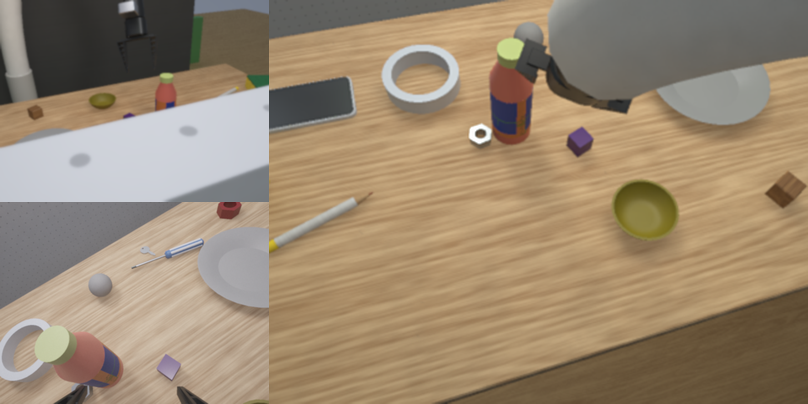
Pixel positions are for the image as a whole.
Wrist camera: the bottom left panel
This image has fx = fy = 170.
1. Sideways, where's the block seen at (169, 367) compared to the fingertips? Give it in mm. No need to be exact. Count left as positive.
-46
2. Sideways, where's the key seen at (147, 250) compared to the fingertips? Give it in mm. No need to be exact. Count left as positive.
-29
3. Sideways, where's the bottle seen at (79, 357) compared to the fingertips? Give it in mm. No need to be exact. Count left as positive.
47
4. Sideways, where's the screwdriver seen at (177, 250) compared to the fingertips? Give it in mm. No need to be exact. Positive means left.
-84
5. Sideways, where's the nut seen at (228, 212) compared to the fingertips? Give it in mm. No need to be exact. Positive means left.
-194
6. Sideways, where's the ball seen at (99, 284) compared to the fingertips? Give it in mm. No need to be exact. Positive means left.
55
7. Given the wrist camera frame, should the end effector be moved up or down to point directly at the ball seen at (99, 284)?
up
